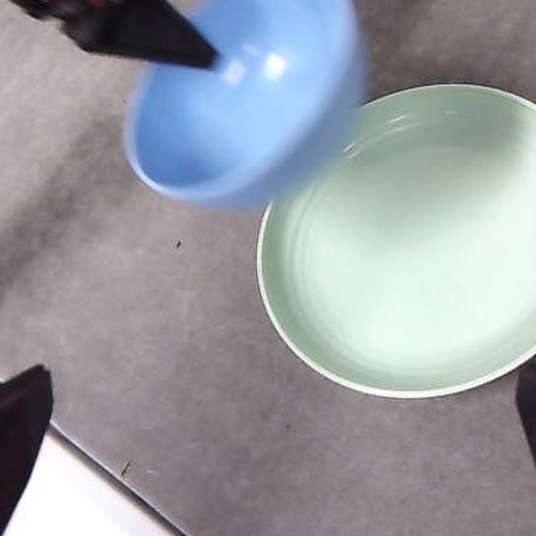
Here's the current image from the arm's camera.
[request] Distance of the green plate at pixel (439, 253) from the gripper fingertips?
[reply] 0.268 m
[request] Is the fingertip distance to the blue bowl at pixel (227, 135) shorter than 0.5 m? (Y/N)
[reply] Y
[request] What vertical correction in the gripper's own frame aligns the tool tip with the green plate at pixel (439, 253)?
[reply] down: 0.076 m
